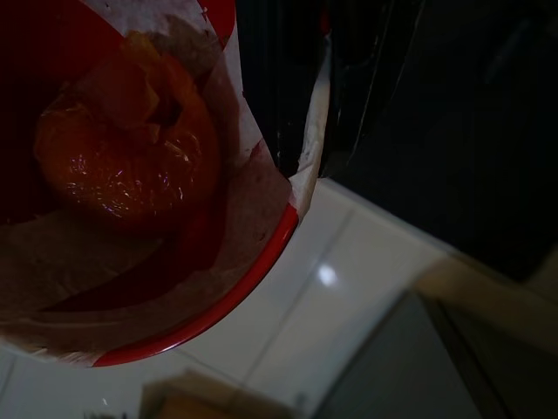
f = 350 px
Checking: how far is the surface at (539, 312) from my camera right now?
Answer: roughly 32.7 in
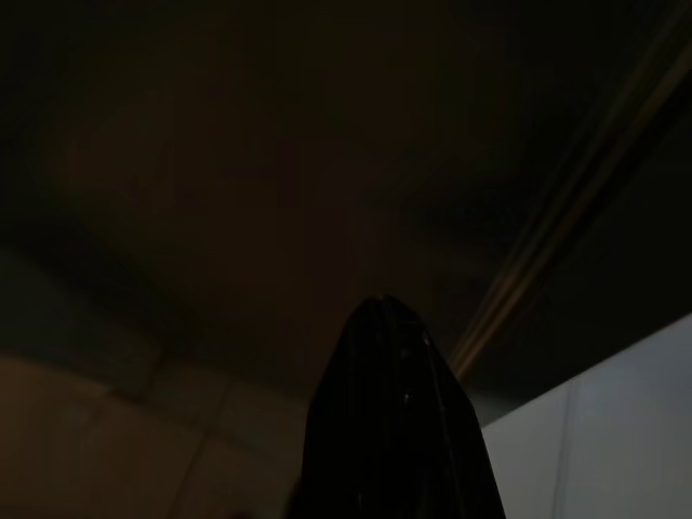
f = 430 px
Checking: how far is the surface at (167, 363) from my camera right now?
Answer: roughly 35.2 in
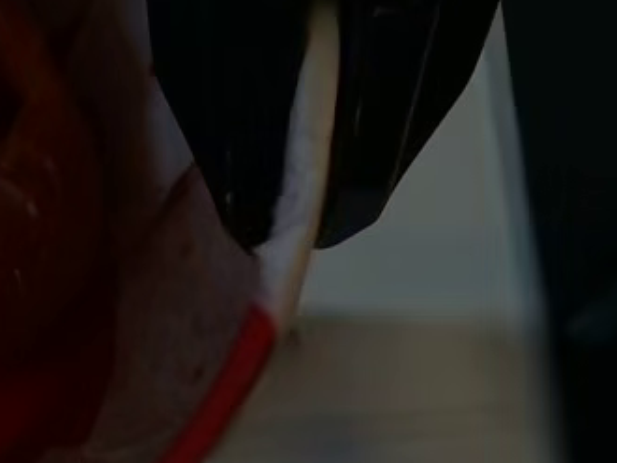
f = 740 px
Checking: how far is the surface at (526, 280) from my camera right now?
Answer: roughly 26.8 in
